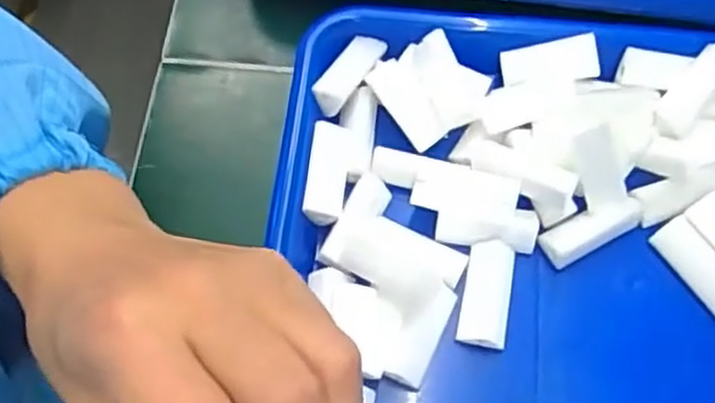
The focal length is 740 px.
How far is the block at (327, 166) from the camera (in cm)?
34.1
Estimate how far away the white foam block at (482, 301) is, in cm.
32.5
